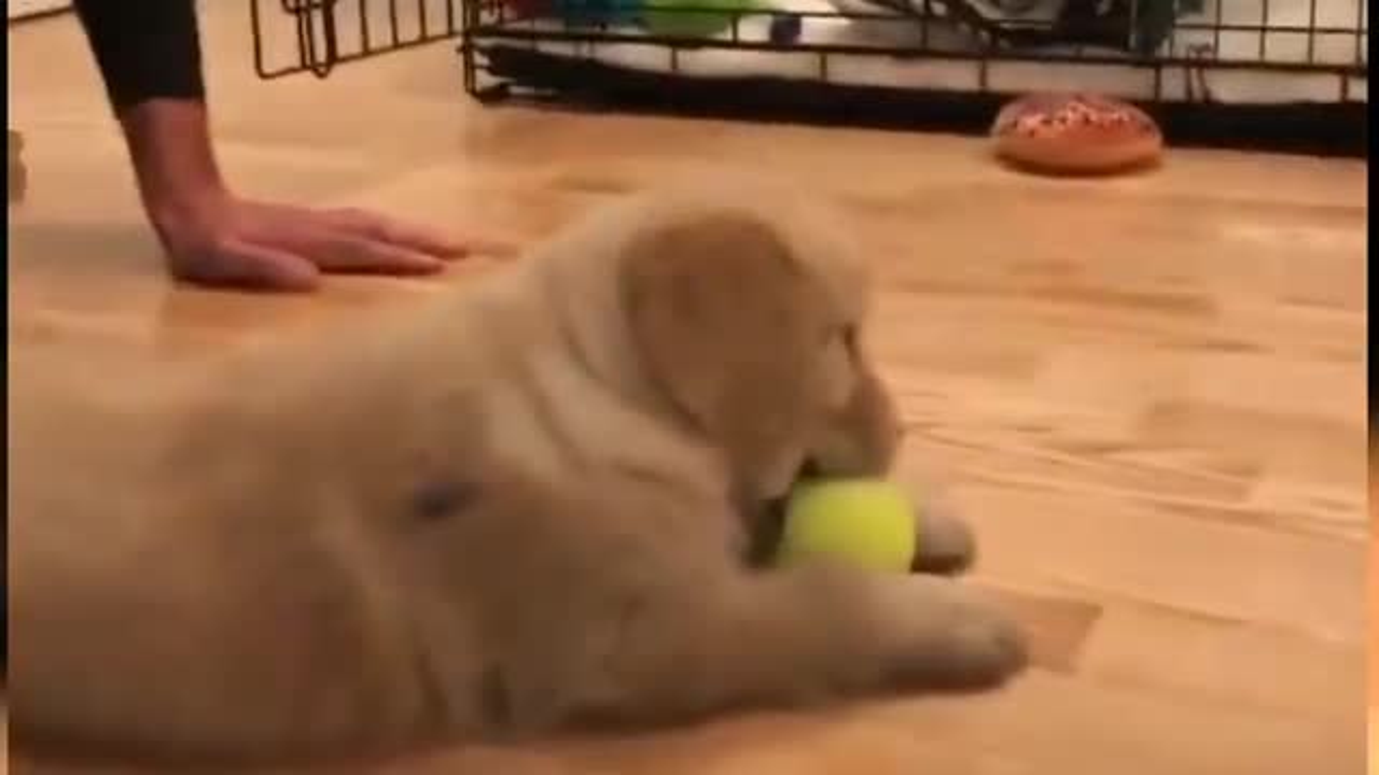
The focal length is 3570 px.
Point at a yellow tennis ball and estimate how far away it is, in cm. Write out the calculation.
Position in the image: (850, 524)
Opposite edges: (785, 519), (916, 530)
Size in the image = √((916 - 785)² + (530 - 519)²) = 131 px
Physical size ≈ 6.6 cm
Distance = focal length × physical size / size in the image = 3570 × 6.6 / 131 = 179.9 cm
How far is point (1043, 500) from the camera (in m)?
2.022
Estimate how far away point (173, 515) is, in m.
1.682
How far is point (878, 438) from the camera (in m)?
1.779
